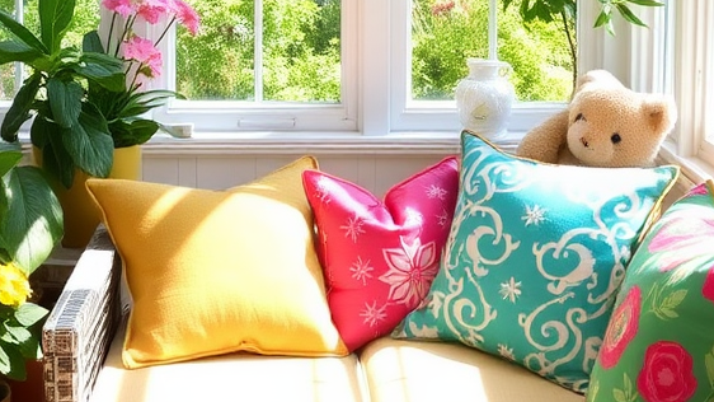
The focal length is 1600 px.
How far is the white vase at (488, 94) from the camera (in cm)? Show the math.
Edges: (489, 58), (489, 140)
True size ≈ 22.0 cm
Size in pixels = 140 - 58 = 82 px
Depth = focal length · true size / size in pixels = 1600 · 22.0 / 82 = 429.3 cm
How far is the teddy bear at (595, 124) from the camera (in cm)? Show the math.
Edges: (526, 134), (660, 147)
True size ≈ 31.9 cm
Size in pixels = √((660 - 526)² + (147 - 134)²) = 135 px
Depth = focal length · true size / size in pixels = 1600 · 31.9 / 135 = 378.1 cm
